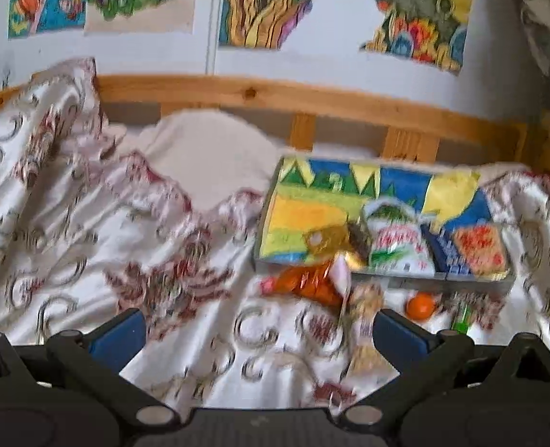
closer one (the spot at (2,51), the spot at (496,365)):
the spot at (496,365)
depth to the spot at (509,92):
662 mm
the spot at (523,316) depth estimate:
361 mm
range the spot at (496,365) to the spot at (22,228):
481 mm
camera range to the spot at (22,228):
371 mm
